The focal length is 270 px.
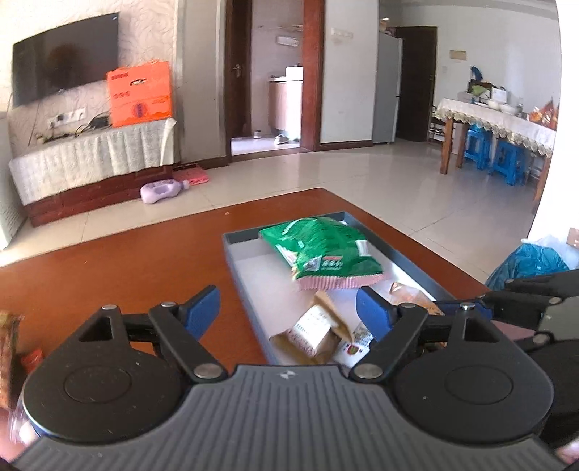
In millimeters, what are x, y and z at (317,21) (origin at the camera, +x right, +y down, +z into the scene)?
(257, -2016, 2103)

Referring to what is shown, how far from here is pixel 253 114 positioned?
3456mm

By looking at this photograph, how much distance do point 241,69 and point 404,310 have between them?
3731mm

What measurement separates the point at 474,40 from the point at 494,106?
226.5 centimetres

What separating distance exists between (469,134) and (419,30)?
2.26m

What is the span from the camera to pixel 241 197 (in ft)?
5.40

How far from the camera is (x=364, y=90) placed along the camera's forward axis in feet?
9.12

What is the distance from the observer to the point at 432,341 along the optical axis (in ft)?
0.26

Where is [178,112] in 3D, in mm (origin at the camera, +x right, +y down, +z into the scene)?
(-867, -878, 1825)

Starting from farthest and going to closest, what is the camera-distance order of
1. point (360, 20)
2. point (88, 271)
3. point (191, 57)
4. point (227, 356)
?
point (360, 20), point (191, 57), point (88, 271), point (227, 356)

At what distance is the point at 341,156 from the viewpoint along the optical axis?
263.3cm

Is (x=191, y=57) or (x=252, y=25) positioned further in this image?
(x=252, y=25)

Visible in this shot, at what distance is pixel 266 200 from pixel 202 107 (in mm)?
1804

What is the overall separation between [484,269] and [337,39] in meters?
2.52

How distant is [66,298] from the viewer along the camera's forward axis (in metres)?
0.24

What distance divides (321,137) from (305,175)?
90.6 centimetres

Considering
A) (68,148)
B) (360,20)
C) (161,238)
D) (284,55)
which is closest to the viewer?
(161,238)

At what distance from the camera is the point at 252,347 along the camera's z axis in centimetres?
22.1

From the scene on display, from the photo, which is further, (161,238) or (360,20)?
(360,20)

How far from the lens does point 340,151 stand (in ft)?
9.33

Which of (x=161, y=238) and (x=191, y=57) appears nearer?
(x=161, y=238)

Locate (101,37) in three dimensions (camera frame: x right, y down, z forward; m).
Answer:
(-1.353, -1.343, 1.191)

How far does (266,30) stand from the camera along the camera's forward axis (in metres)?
2.96
